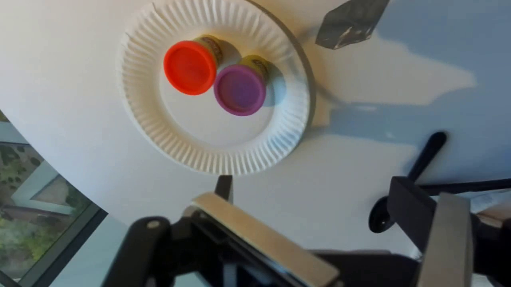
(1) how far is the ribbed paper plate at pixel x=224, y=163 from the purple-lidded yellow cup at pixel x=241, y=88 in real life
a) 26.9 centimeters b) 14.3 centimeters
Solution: b
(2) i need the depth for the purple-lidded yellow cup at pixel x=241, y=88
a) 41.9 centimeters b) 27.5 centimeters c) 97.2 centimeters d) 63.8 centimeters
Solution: b
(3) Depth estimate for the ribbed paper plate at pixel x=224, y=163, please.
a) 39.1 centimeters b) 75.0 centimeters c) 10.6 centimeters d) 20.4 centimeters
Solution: a
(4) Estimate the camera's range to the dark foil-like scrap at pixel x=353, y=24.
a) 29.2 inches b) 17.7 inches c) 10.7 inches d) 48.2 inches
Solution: c
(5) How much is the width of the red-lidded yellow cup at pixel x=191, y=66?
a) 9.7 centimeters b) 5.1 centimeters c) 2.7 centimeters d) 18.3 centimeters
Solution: b
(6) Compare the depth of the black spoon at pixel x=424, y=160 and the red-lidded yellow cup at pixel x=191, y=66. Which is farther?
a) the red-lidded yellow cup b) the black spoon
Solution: b
